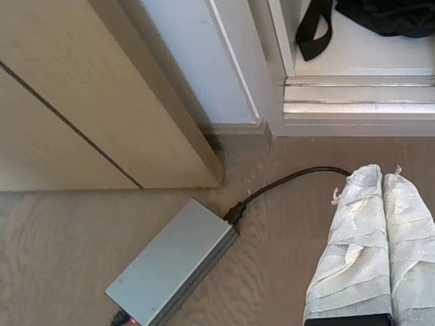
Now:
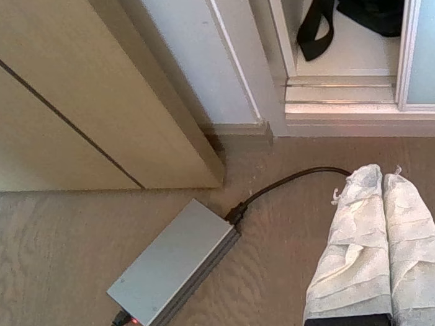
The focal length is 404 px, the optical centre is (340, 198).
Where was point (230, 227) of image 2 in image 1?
[229, 227]
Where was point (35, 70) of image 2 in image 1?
[33, 70]
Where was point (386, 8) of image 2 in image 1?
[385, 8]
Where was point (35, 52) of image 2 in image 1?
[33, 51]
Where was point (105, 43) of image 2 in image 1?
[103, 42]
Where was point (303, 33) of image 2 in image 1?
[301, 33]
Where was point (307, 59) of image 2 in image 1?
[305, 58]
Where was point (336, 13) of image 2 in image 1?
[334, 13]
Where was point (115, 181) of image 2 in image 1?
[113, 181]
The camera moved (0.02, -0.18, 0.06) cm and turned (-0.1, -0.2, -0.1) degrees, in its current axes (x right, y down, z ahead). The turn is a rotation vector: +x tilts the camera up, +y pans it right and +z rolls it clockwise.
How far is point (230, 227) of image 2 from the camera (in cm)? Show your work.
In image 1: (229, 227)
Lens distortion: small
With the camera's turn undone = (229, 227) rotated by (0.1, 0.2, 0.1) degrees = (230, 226)
Disparity in y = 226 - 227 = -1 px, too small to triangulate
Depth by eye: about 71.7 cm
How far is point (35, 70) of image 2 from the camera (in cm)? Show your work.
In image 1: (33, 70)
Lens distortion: small
With the camera's turn undone = (33, 70) rotated by (0.1, 0.2, 0.1) degrees = (35, 69)
Disparity in y = 69 - 70 = -1 px, too small to triangulate
Depth by eye: about 48.7 cm
